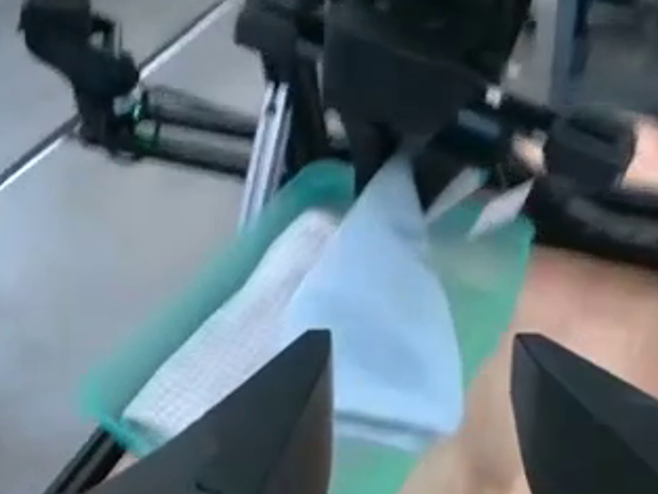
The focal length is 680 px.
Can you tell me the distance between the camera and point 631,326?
1.522 ft

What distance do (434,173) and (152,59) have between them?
9.569 feet

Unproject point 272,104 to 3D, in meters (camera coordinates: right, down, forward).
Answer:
(-0.047, -0.119, 0.577)

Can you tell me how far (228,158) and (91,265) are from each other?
4.910ft

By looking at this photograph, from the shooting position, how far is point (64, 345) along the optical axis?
1812 mm

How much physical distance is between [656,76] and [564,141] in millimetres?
2091

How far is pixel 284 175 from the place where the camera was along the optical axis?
58.0cm

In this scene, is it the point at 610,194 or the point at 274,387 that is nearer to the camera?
the point at 274,387

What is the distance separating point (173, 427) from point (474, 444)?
182mm

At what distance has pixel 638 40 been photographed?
2.27 metres

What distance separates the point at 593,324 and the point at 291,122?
0.951 ft

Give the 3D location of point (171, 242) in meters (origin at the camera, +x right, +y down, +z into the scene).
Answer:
(-0.471, -0.011, 2.074)

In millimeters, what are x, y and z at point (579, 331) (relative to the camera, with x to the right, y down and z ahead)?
(176, 59, 469)

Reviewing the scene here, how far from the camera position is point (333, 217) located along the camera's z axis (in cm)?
52.3

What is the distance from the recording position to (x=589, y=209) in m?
0.52

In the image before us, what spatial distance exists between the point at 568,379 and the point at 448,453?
349 millimetres

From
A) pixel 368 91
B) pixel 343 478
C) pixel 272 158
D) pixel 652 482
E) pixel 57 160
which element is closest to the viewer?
pixel 652 482

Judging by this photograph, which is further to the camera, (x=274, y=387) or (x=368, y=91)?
(x=368, y=91)

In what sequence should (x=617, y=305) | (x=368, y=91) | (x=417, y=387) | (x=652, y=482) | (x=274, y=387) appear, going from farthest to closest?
(x=617, y=305)
(x=417, y=387)
(x=368, y=91)
(x=274, y=387)
(x=652, y=482)

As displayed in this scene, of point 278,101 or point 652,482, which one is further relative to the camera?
point 278,101

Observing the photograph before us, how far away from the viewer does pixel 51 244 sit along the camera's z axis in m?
2.17

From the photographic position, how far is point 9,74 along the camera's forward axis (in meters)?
3.21

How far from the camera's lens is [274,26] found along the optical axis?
1.027ft
